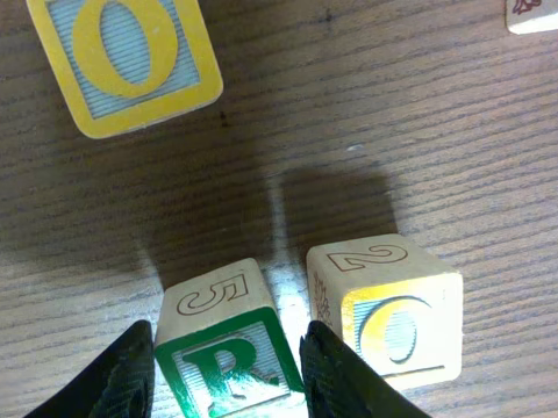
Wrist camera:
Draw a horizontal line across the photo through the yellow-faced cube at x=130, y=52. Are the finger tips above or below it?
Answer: below
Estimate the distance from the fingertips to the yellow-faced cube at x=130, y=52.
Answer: 7.0 centimetres
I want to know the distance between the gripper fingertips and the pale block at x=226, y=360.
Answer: 0.7 centimetres
